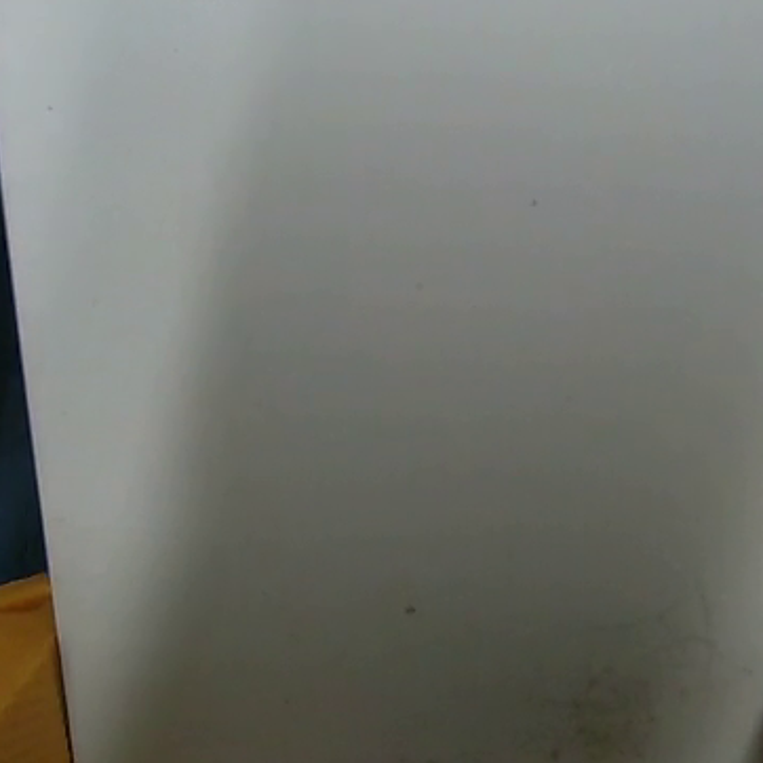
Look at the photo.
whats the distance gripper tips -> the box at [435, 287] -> Something like 50 millimetres.
